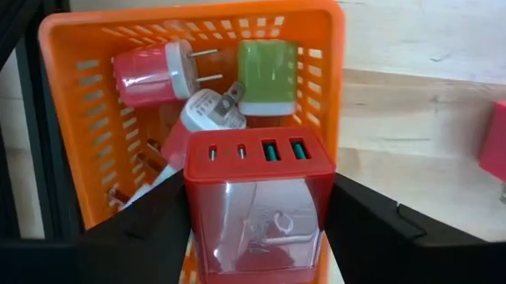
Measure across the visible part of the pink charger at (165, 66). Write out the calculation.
Physical span: about 2.6 cm
Endpoints: (162, 44), (172, 101)
Span in the image = sqrt((172 - 162)^2 + (101 - 44)^2) = 58 px
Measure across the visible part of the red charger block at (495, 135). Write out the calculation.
Physical span: about 3.7 cm
Endpoints: (495, 107), (495, 175)
Span in the image = 175 - 107 = 68 px
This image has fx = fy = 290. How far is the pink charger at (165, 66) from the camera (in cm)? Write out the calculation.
Distance from the camera = focal length * physical span / span in the image = 290 * 2.6 / 58 = 13.0 cm
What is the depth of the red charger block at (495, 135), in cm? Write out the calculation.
Distance from the camera = focal length * physical span / span in the image = 290 * 3.7 / 68 = 15.8 cm
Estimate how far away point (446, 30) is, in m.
0.142
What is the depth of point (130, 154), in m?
0.158
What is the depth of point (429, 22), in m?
0.142
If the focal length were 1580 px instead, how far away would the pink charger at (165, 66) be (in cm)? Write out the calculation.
Distance from the camera = focal length * physical span / span in the image = 1580 * 2.6 / 58 = 70.8 cm
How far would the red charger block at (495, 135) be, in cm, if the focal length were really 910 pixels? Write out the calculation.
Distance from the camera = focal length * physical span / span in the image = 910 * 3.7 / 68 = 49.5 cm
